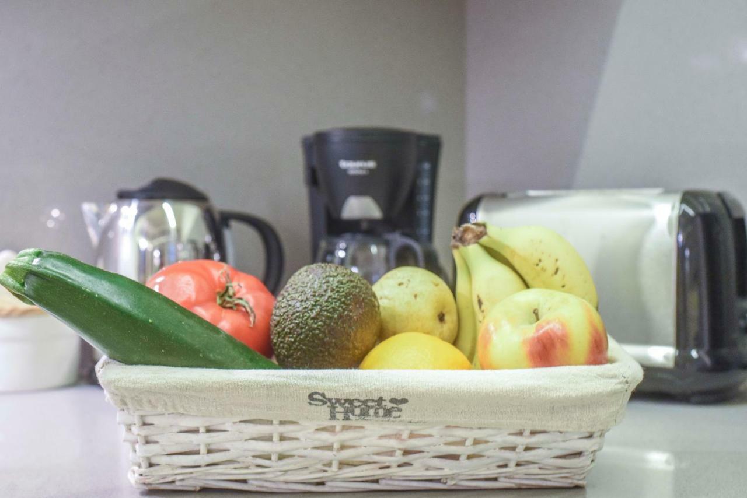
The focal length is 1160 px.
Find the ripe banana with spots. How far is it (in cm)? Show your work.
Location: (536, 256)
Opposite edges: (462, 225), (595, 287)
Size in pixels = sqrt((595 - 462)^2 + (287 - 225)^2) = 147 px
Real size ≈ 10.6 cm
Depth = focal length * real size / size in pixels = 1160 * 10.6 / 147 = 83.6 cm
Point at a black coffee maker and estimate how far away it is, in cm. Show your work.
Location: (373, 197)
Opposite edges: (353, 127), (391, 268)
Size in pixels = sqrt((391 - 353)^2 + (268 - 127)^2) = 146 px
Real size ≈ 13.8 cm
Depth = focal length * real size / size in pixels = 1160 * 13.8 / 146 = 109.6 cm
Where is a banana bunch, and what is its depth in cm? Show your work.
Location: (509, 271)
Opposite edges: (456, 292), (575, 250)
Size in pixels = sqrt((575 - 456)^2 + (292 - 250)^2) = 126 px
Real size ≈ 9.1 cm
Depth = focal length * real size / size in pixels = 1160 * 9.1 / 126 = 83.8 cm
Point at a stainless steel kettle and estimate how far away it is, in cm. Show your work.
Location: (170, 231)
Opposite edges: (84, 220), (280, 242)
Size in pixels = sqrt((280 - 84)^2 + (242 - 220)^2) = 197 px
Real size ≈ 18.1 cm
Depth = focal length * real size / size in pixels = 1160 * 18.1 / 197 = 106.6 cm
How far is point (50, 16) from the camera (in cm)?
113.5
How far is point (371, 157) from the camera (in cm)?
108.4
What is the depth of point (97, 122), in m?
1.162
